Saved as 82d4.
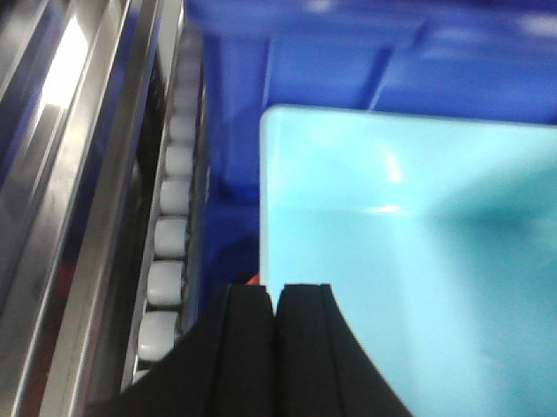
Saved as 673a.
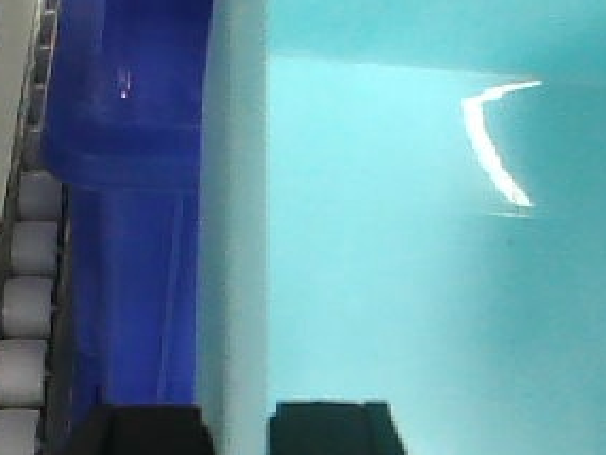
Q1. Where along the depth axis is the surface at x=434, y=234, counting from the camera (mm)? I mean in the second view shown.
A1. 242 mm

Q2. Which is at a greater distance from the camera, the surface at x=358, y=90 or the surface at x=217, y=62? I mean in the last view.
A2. the surface at x=358, y=90

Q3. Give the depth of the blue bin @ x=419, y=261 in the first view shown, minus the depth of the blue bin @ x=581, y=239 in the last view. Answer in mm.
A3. 88 mm

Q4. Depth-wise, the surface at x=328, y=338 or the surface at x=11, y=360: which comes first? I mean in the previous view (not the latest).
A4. the surface at x=328, y=338

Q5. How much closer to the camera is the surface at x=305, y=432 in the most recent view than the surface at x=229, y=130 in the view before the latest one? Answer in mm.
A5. 218 mm

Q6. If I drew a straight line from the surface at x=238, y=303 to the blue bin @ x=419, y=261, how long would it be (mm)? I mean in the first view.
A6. 253 mm

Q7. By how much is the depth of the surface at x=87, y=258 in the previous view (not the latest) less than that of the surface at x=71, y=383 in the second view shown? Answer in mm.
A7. 141 mm

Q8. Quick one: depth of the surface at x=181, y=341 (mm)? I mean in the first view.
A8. 91 mm

